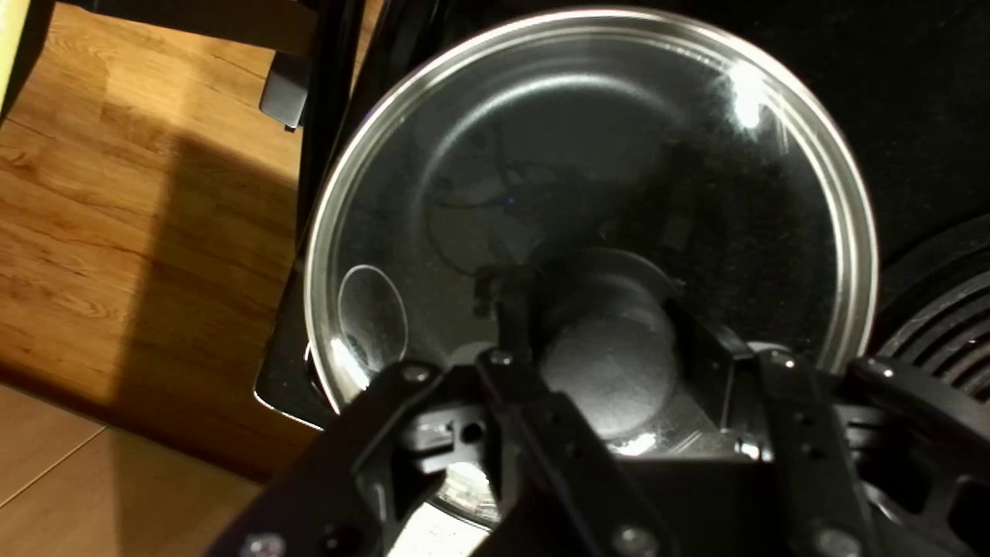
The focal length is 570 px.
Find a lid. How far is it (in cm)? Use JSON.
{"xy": [603, 128], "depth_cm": 19.7}
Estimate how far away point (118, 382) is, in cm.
134.8
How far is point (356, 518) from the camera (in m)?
0.083
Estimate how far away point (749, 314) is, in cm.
21.8
